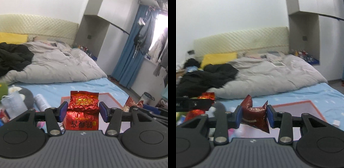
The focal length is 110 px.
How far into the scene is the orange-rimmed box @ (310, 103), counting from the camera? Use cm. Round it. approximately 48 centimetres
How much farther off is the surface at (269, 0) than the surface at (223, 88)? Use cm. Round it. approximately 89 centimetres
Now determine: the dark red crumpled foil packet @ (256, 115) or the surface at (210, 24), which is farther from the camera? the surface at (210, 24)
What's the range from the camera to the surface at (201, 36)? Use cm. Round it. approximately 179 centimetres
